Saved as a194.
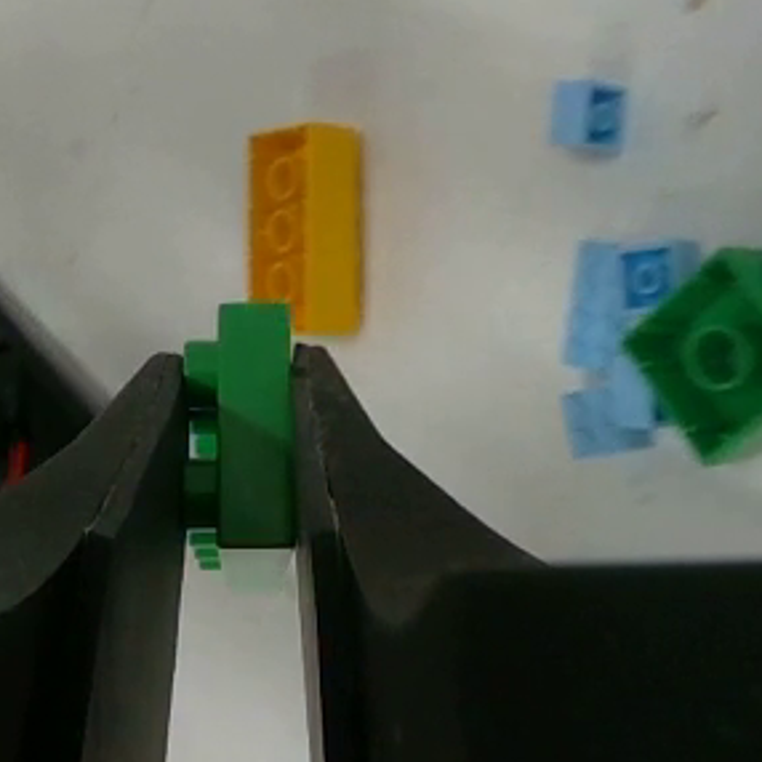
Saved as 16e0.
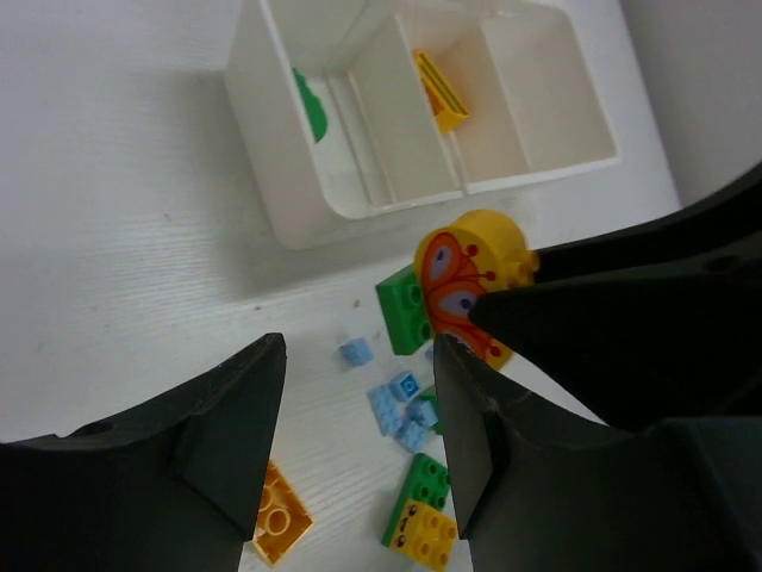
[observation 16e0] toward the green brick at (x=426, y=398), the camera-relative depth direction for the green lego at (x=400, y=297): farther
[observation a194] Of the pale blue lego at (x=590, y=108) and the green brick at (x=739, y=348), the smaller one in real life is the pale blue lego.
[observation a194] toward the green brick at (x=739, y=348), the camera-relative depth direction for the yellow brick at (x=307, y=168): closer
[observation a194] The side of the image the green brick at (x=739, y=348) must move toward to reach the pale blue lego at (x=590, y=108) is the left.
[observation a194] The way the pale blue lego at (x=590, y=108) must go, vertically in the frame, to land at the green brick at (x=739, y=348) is down.
